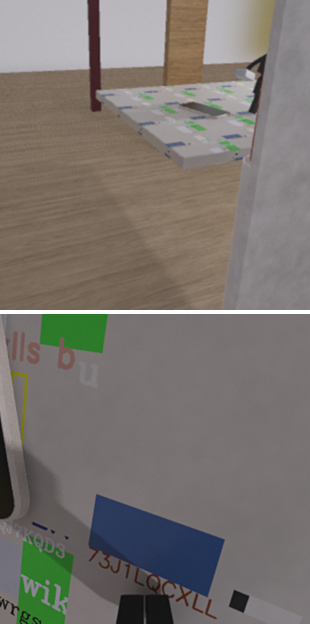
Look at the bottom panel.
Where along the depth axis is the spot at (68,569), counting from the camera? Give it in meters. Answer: 0.12 m or so.
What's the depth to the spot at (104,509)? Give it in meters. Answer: The camera is 0.11 m from the spot at (104,509).
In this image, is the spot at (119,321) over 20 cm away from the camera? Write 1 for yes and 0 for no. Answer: 0
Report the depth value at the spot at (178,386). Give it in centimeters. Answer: Roughly 9 cm from the viewpoint.
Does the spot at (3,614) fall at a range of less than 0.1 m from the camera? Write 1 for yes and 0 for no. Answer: 0
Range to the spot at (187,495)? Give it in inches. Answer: I'd say 4 in.
